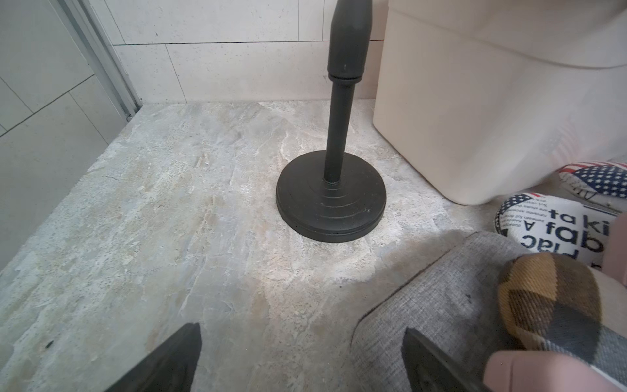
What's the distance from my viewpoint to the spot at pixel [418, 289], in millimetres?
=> 132 mm
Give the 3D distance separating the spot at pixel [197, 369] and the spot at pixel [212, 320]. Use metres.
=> 0.028 m
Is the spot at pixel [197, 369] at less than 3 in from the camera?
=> No
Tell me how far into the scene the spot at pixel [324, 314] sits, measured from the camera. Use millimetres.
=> 158 mm
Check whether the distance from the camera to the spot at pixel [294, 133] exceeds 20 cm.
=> Yes
